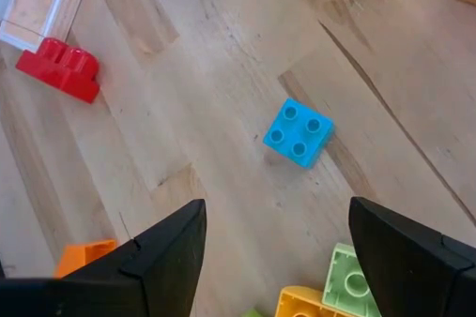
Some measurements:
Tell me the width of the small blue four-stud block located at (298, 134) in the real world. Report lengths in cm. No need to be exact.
3 cm

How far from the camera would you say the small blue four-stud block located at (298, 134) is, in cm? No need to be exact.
18 cm

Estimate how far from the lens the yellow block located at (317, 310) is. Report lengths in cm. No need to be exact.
17 cm

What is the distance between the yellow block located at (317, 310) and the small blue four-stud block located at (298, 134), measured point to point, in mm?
102 mm

